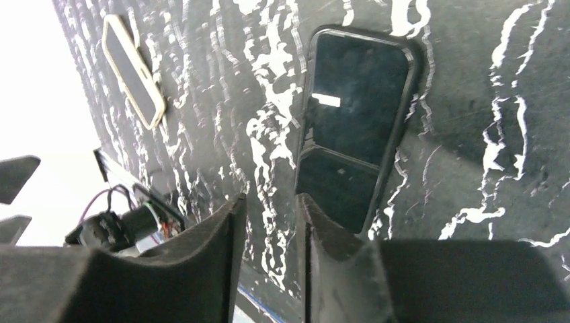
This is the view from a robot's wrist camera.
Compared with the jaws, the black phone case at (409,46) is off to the right.
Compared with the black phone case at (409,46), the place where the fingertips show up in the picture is lower.
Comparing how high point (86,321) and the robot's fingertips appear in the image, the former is lower.
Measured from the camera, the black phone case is 16.1 cm away.
